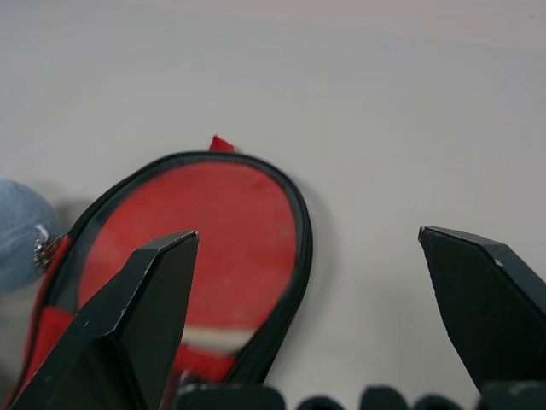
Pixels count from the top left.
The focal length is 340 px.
- the spot at pixel x=367, y=374 depth (metres): 0.177
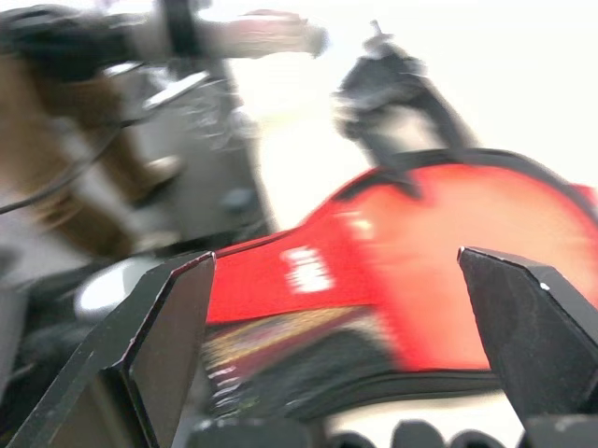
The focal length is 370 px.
- the spot at pixel x=529, y=273 depth (metres): 0.077
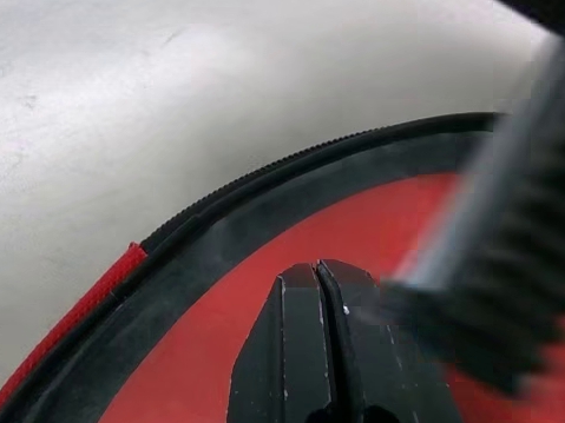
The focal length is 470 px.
- the spot at pixel x=72, y=365 depth (metres): 0.094
